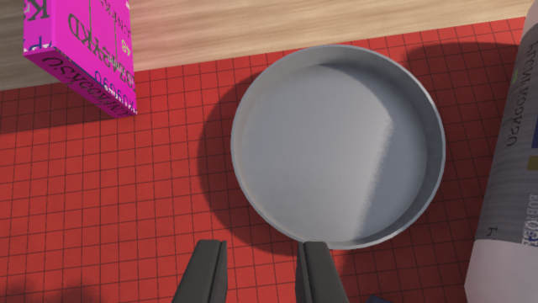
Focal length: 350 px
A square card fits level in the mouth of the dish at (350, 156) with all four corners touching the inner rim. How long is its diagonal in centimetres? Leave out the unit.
8.8
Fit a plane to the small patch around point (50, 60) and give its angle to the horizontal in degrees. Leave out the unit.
90
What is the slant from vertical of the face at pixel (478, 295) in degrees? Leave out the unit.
4
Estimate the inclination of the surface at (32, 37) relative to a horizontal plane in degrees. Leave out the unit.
0
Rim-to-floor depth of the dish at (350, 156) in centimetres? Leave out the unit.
1.2
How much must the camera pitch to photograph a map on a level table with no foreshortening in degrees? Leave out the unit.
14
